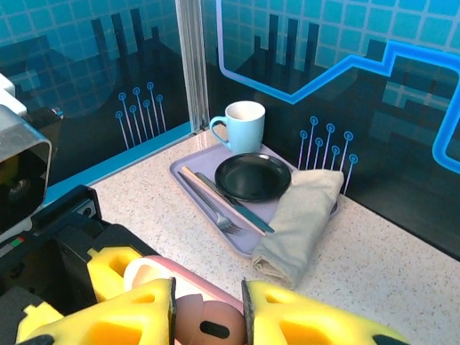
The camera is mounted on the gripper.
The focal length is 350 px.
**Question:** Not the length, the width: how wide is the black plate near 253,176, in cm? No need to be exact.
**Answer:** Roughly 15cm.

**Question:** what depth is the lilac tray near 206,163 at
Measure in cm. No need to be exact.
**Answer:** Roughly 76cm.

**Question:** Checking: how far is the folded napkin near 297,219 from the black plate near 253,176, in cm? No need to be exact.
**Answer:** Roughly 15cm.

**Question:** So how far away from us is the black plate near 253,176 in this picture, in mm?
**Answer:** Roughly 709mm.

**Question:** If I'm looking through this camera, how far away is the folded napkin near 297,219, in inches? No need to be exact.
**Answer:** Roughly 23in.

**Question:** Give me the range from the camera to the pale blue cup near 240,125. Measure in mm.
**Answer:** Roughly 715mm.

